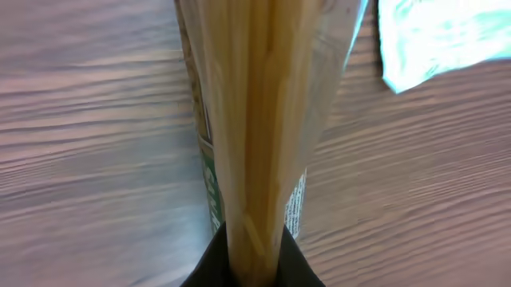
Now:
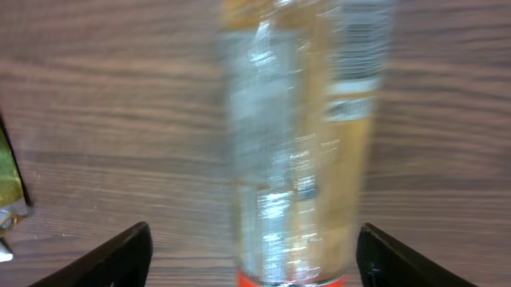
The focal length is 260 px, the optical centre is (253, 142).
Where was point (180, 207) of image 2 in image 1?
[60, 243]
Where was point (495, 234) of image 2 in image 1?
[360, 173]
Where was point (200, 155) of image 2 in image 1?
[64, 176]
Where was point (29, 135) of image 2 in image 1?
out of view
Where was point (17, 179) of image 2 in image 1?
out of view
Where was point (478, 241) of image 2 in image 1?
[352, 184]
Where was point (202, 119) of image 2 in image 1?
[54, 135]
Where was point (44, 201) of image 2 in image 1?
out of view
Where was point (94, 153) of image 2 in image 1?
out of view
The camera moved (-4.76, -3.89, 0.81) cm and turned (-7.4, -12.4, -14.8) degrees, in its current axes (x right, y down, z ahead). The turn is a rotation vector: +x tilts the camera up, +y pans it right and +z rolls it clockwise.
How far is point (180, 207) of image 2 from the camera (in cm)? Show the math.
Same point in image 1: (60, 243)
Lens distortion: small
Without the rotation = (60, 243) rotated by (7.4, 12.4, 14.8) degrees = (128, 159)
Shift in x = 128 - 180 = -52 px
Pixels from centre = 128 - 253 = -125 px
Depth = (focal length · move right - pixels from centre · move ahead) / shift = (260 · (-4.76) - (-125) · 0.81) / (-52) = (-1237.6 - (-101.25)) / (-52) = -1136.35 / (-52) = 21.9 cm
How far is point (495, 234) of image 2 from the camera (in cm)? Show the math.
Same point in image 1: (360, 173)
Lens distortion: small
Without the rotation = (360, 173) rotated by (7.4, 12.4, 14.8) degrees = (422, 178)
Shift in x = 422 - 495 = -73 px
Pixels from centre = 422 - 253 = 169 px
Depth = (focal length · move right - pixels from centre · move ahead) / shift = (260 · (-4.76) - 169 · 0.81) / (-73) = (-1237.6 - 136.89) / (-73) = -1374.49 / (-73) = 18.8 cm
